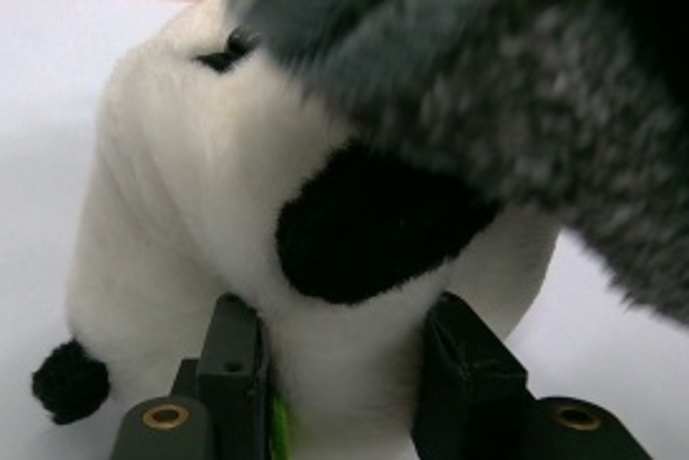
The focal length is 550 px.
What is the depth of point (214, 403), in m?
0.08
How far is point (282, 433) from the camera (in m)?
0.10
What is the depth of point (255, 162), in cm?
9.3
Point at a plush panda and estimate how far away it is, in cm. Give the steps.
Position in the image: (250, 204)
Endpoints: (92, 180), (412, 393)
Span in the image = √((412 − 92)² + (393 − 180)²) = 384 px
Physical span ≈ 7.3 cm
Depth = focal length × physical span / span in the image = 550 × 7.3 / 384 = 10.5 cm
